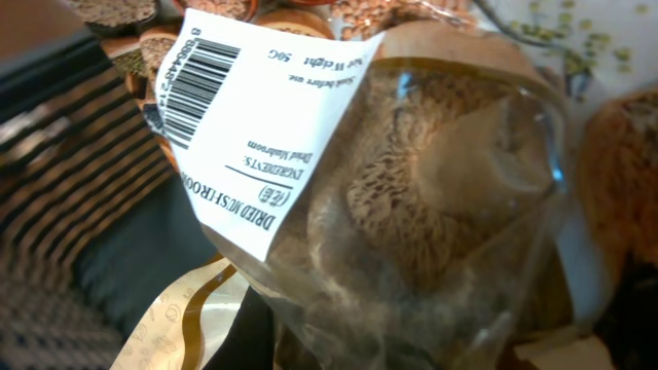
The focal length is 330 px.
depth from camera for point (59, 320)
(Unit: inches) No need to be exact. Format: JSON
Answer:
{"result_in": 14}
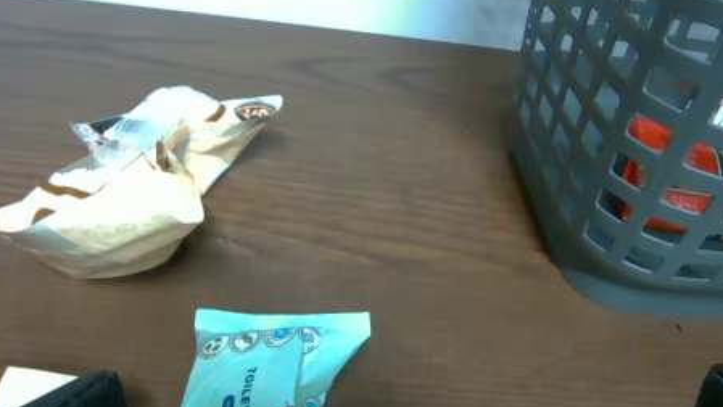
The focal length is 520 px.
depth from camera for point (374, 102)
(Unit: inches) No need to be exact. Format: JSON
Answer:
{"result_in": 18}
